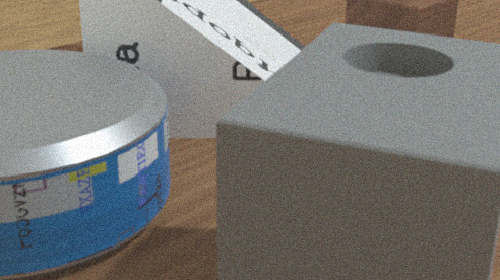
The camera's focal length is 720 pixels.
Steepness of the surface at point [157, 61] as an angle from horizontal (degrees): 90 deg
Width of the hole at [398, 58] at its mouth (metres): 0.023 m
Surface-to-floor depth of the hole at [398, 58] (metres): 0.007 m
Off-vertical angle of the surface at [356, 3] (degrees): 0 deg
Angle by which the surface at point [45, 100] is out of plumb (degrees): 90 deg
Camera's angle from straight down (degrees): 65 deg
